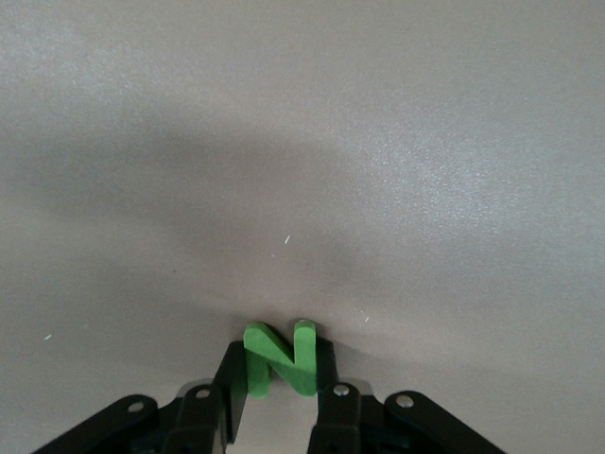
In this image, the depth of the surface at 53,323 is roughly 151 millimetres.
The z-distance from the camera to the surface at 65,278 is 148 millimetres.
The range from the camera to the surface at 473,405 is 163 millimetres.
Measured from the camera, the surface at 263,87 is 140 millimetres away.
